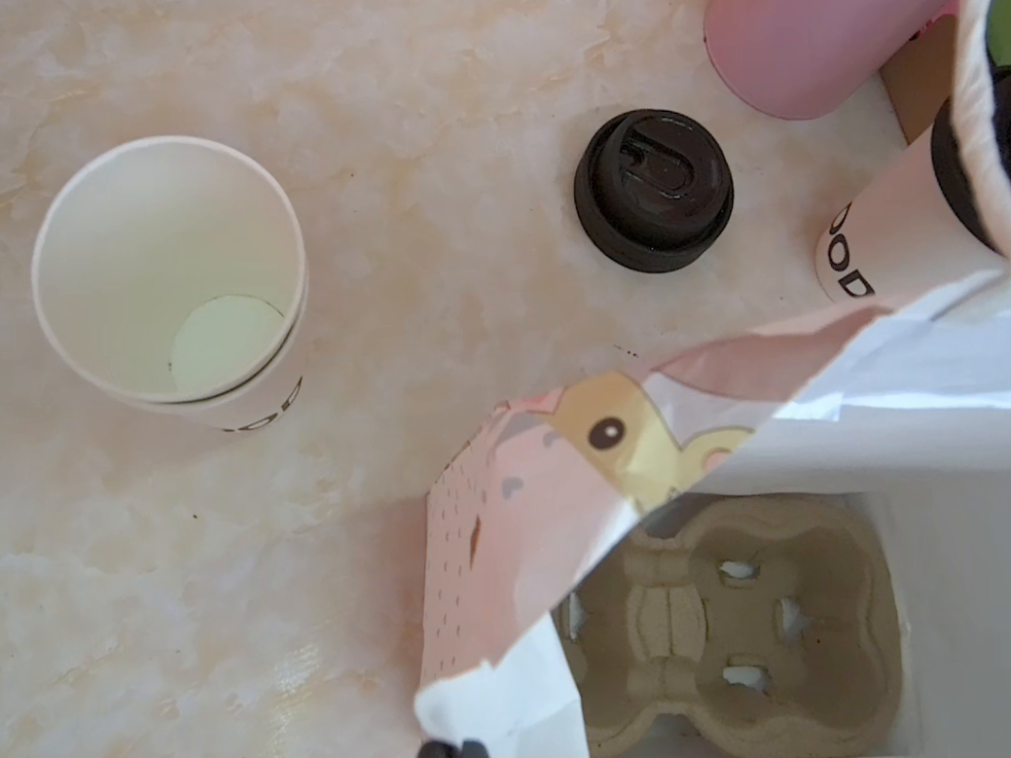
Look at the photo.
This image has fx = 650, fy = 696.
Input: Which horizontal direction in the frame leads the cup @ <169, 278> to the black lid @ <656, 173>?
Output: Right
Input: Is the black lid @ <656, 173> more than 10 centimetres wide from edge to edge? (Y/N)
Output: N
